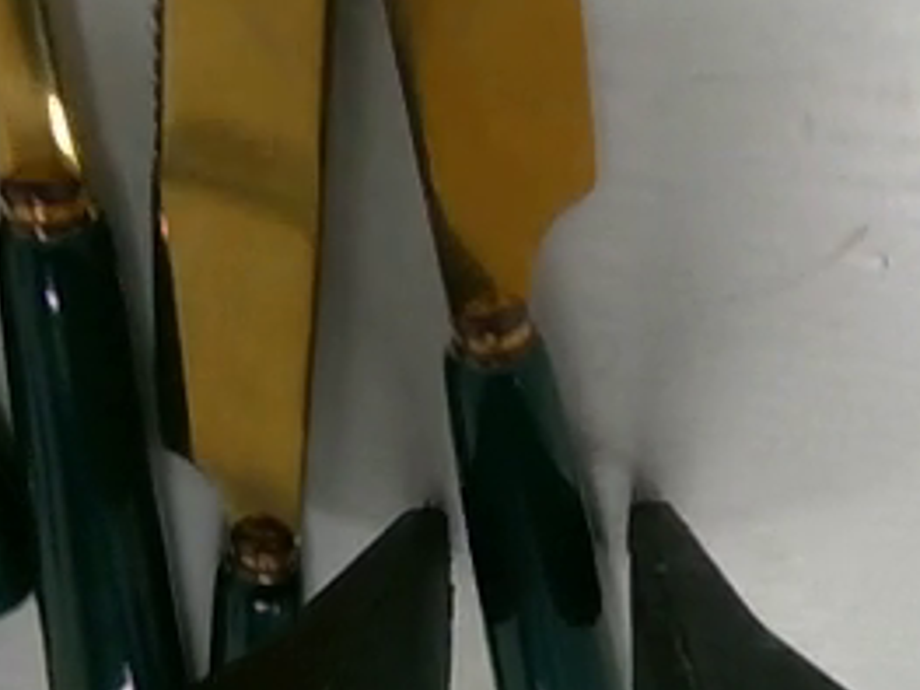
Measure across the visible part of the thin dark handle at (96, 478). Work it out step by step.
True size ≈ 1.2 cm
Edges: (32, 487), (150, 471)
Apparent size = sqrt((150 - 32)^2 + (487 - 471)^2) = 119 px
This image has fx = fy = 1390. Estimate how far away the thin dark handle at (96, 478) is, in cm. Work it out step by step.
Depth = focal length * true size / apparent size = 1390 * 1.2 / 119 = 14.0 cm
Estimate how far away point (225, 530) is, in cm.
15.0
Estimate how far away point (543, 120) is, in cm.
11.8
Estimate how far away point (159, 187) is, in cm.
12.4
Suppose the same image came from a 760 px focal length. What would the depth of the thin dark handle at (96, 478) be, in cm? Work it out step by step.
Depth = focal length * true size / apparent size = 760 * 1.2 / 119 = 7.7 cm
